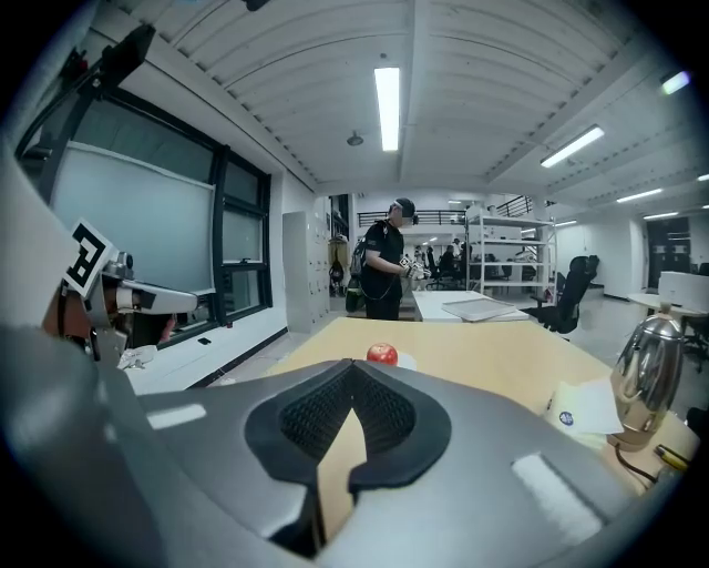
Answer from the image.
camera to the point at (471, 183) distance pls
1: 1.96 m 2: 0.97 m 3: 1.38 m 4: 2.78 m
4: 2.78 m
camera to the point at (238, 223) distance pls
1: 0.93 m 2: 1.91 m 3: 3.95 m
2: 1.91 m
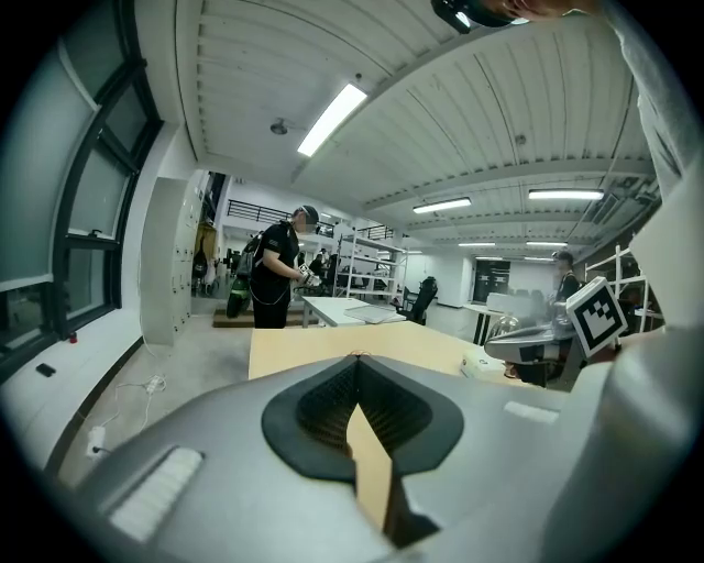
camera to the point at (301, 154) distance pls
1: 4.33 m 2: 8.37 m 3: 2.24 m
3: 2.24 m
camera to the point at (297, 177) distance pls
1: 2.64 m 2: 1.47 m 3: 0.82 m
1: 2.64 m
